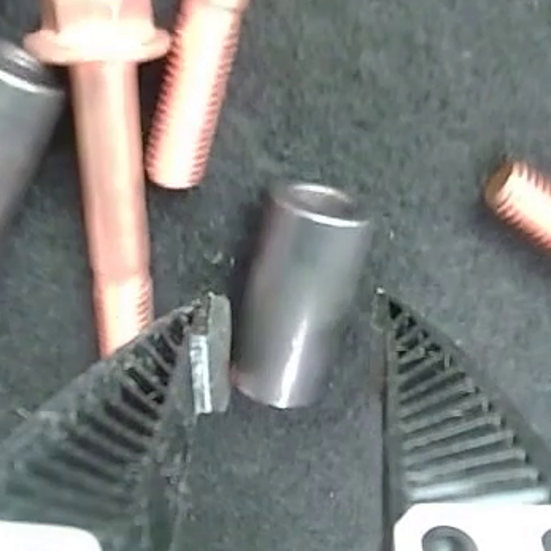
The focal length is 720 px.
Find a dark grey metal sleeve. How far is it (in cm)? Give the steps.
Location: (300, 291)
Endpoints: (272, 405), (327, 186)
Apparent span = √((327 − 272)² + (405 − 186)²) = 226 px
Real span ≈ 4.0 cm
Depth = focal length × real span / apparent span = 720 × 4.0 / 226 = 12.7 cm
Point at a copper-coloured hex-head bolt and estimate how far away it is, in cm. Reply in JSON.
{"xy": [111, 167], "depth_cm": 11.8}
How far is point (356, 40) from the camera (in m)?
0.124
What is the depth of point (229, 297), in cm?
13.9
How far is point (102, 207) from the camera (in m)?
0.121
